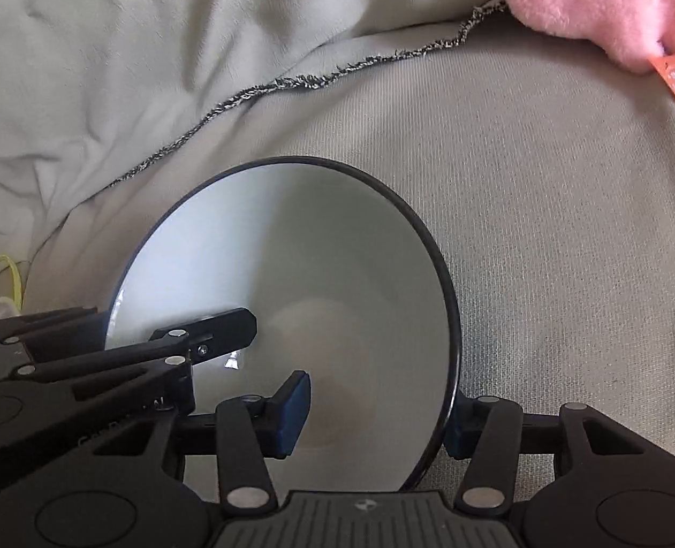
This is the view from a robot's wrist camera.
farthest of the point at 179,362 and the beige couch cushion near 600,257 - the beige couch cushion near 600,257
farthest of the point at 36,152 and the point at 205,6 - the point at 36,152
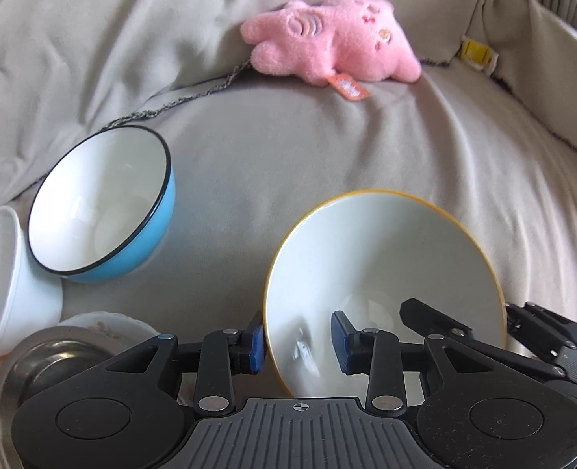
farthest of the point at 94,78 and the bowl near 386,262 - the point at 94,78
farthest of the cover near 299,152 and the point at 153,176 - the cover near 299,152
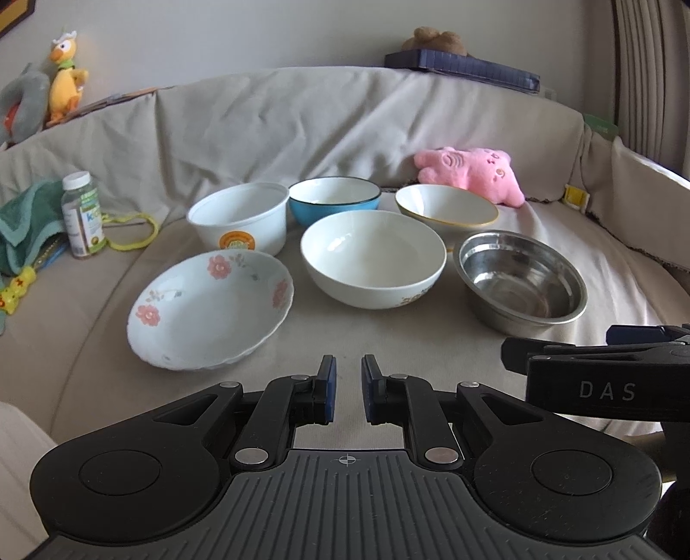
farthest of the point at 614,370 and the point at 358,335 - the point at 358,335
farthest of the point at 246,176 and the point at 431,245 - the point at 246,176
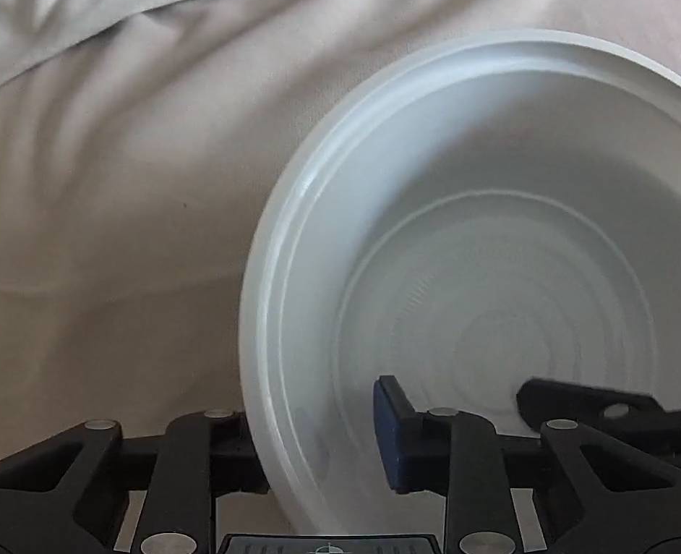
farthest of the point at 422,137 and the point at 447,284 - the point at 447,284
